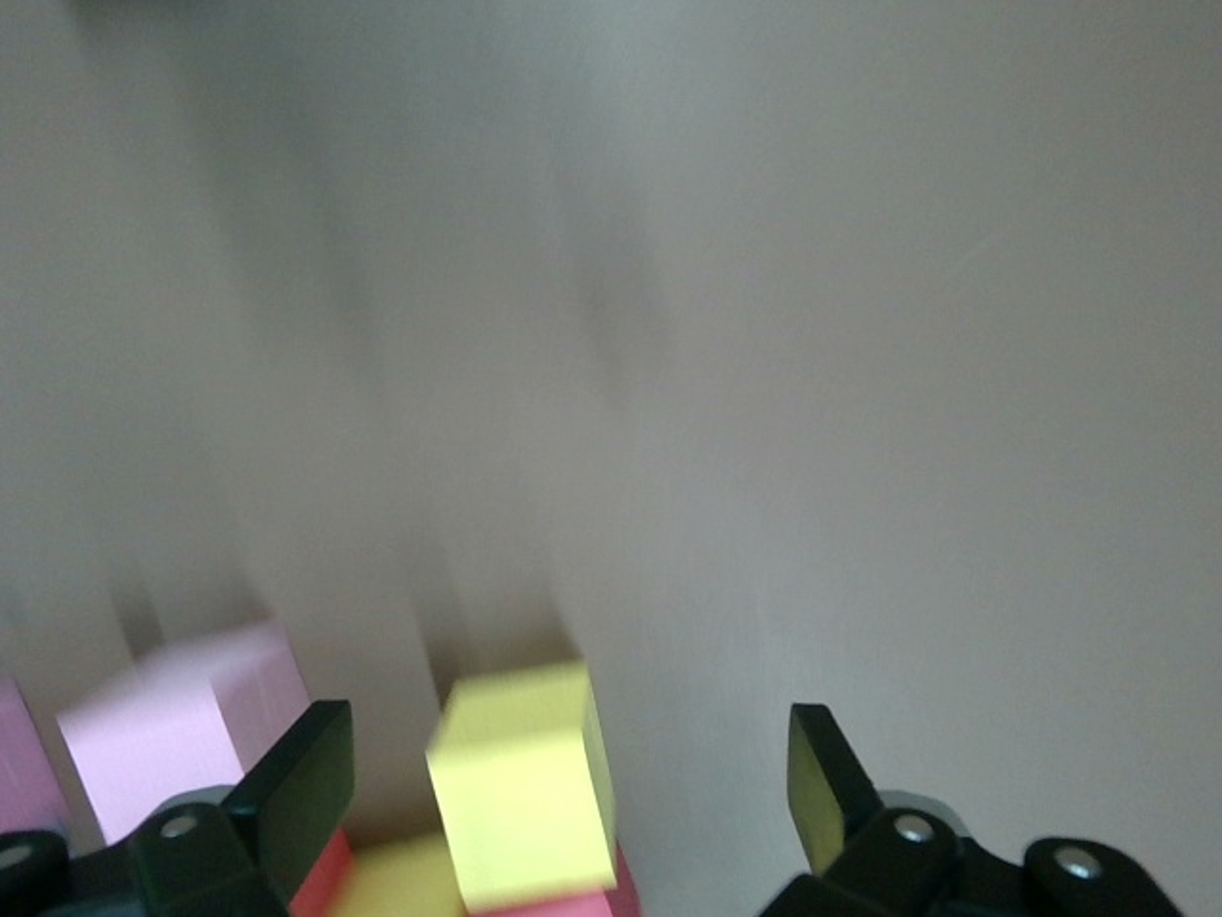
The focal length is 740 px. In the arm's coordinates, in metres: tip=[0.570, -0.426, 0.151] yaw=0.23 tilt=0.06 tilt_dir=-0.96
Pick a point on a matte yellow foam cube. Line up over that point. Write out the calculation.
Matte yellow foam cube: at (520, 772)
Spot straight below the gripper: (585, 558)
Gap right in the picture ≈ -0.022 m
Gap up in the picture ≈ -0.055 m
Picture right, in the arm's axes = (cos(yaw), sin(yaw)) = (cos(0.23), sin(0.23)) = (0.974, 0.228)
Picture up, in the arm's axes = (-sin(yaw), cos(yaw)) = (-0.228, 0.974)
Move = gap right * picture right + gap up * picture up = -0.022 * (0.974, 0.228) + (-0.055) * (-0.228, 0.974) = (-0.009, -0.059) m
Target = tip + move = (0.570, -0.426) + (-0.009, -0.059) = (0.561, -0.485) m
Length of the move = sqrt((-0.009)^2 + (-0.059)^2) = 0.060 m
Lined up already (within 0.02 m)? 0.060 >= 0.02, so no
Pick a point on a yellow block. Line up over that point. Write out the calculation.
Yellow block: at (401, 879)
Spot straight below the gripper: (585, 558)
Gap right in the picture ≈ -0.084 m
Gap up in the picture ≈ -0.138 m
Picture right, in the arm's axes = (cos(yaw), sin(yaw)) = (cos(0.23), sin(0.23)) = (0.974, 0.228)
Picture up, in the arm's axes = (-sin(yaw), cos(yaw)) = (-0.228, 0.974)
Move = gap right * picture right + gap up * picture up = -0.084 * (0.974, 0.228) + (-0.138) * (-0.228, 0.974) = (-0.050, -0.154) m
Target = tip + move = (0.570, -0.426) + (-0.050, -0.154) = (0.520, -0.580) m
Length of the move = sqrt((-0.050)^2 + (-0.154)^2) = 0.162 m
Lined up already (within 0.02 m)? 0.162 >= 0.02, so no
